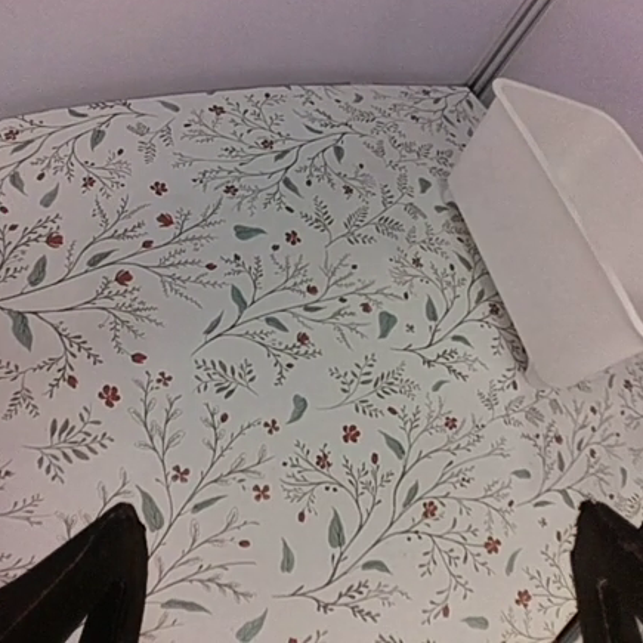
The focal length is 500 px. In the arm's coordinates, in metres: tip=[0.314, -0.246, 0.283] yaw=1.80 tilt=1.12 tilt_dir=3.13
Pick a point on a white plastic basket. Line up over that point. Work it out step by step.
White plastic basket: at (603, 274)
Where the gripper would land: (189, 566)
Error right in the picture ≈ 0.289 m
Error up in the picture ≈ 0.227 m
Picture right, in the arm's axes = (cos(yaw), sin(yaw)) = (cos(1.80), sin(1.80)) = (-0.227, 0.974)
Picture up, in the arm's axes = (-sin(yaw), cos(yaw)) = (-0.974, -0.227)
Move = error right * picture right + error up * picture up = 0.289 * (-0.227, 0.974) + 0.227 * (-0.974, -0.227) = (-0.287, 0.230) m
Goal = tip + move = (0.314, -0.246) + (-0.287, 0.230) = (0.027, -0.016) m
Length of the move = sqrt((-0.287)^2 + 0.230^2) = 0.368 m
Lined up to begin with (within 0.02 m)? 0.368 >= 0.02, so no
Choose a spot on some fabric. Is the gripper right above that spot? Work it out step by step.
Fabric: at (212, 311)
Where the gripper would land: (189, 566)
Error right in the picture ≈ -0.008 m (as if seen from straight overhead; perspective puts the point's pixel right of the landing spot)
Error up in the picture ≈ 0.208 m
Picture right, in the arm's axes = (cos(yaw), sin(yaw)) = (cos(1.80), sin(1.80)) = (-0.227, 0.974)
Picture up, in the arm's axes = (-sin(yaw), cos(yaw)) = (-0.974, -0.227)
Move = error right * picture right + error up * picture up = -0.008 * (-0.227, 0.974) + 0.208 * (-0.974, -0.227) = (-0.201, -0.055) m
Goal = tip + move = (0.314, -0.246) + (-0.201, -0.055) = (0.113, -0.301) m
Length of the move = sqrt((-0.201)^2 + (-0.055)^2) = 0.208 m
Lined up (within 0.02 m)? 0.208 >= 0.02, so no
